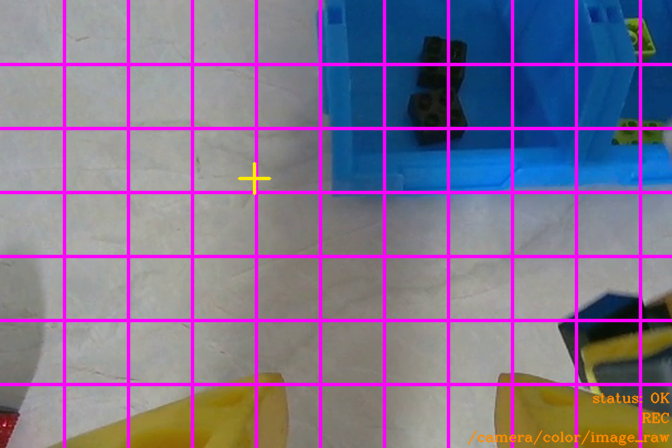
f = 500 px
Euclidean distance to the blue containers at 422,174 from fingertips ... 8.5 in.
